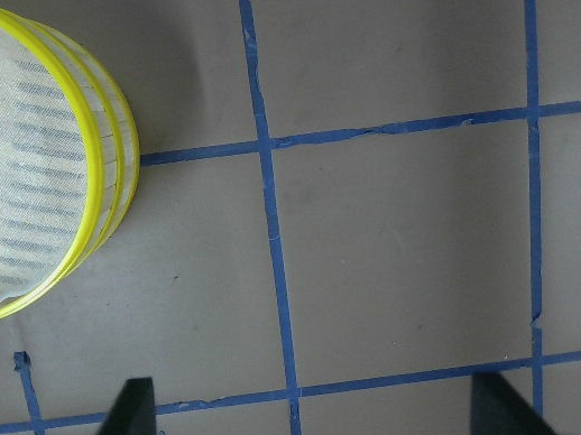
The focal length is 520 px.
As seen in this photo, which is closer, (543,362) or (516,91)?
(516,91)

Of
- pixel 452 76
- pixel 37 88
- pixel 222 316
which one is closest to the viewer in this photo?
pixel 37 88

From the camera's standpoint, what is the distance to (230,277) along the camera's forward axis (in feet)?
1.56

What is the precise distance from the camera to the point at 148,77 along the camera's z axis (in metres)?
0.43

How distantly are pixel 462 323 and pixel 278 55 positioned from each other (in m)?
0.30

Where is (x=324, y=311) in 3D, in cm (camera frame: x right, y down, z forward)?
(3.2, 8.7, 49.0)

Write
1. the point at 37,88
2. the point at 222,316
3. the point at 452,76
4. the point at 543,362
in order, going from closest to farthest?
the point at 37,88, the point at 452,76, the point at 222,316, the point at 543,362

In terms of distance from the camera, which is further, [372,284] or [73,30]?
[372,284]

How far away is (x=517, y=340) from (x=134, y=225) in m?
0.37

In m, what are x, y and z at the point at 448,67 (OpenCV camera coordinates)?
(0.134, -0.128, 0.446)

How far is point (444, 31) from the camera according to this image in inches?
17.30

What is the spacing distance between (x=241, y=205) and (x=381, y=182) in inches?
4.96

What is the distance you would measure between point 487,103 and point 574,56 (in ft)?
0.28

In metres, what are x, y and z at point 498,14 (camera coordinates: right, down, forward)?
(0.175, -0.171, 0.439)

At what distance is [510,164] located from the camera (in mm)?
469

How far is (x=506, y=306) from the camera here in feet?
1.64

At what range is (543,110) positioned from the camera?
0.46 metres

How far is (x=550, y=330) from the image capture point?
50.9 centimetres

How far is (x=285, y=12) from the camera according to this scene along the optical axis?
0.43 meters

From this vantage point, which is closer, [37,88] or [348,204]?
[37,88]

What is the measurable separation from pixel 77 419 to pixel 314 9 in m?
0.43

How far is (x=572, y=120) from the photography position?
0.46 metres

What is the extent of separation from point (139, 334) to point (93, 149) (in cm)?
22.0
